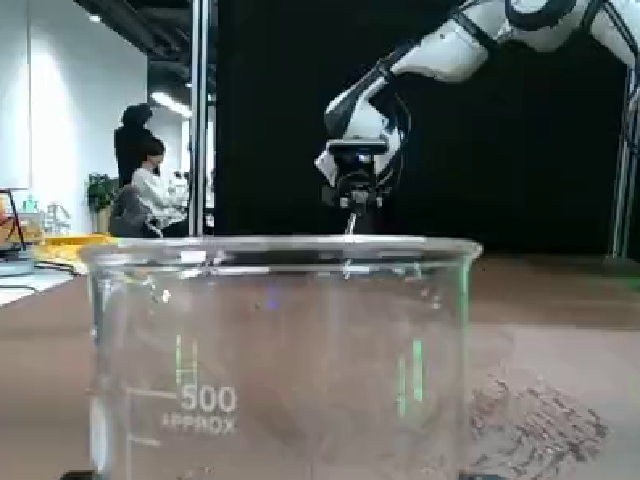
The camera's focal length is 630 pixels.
### Quick sanity check: the point at (337, 26) more than 0.74m out from the camera?
yep

### Along the viewing direction, how far away is the point at (584, 184), in m?
1.74m

### Work out which of the point at (23, 318) and the point at (492, 171) is closer to the camera.
the point at (23, 318)

### closer to camera: the point at (313, 229) or the point at (481, 55)?
the point at (481, 55)

### At what distance from the camera does the point at (29, 318) appear, in m?
0.67m

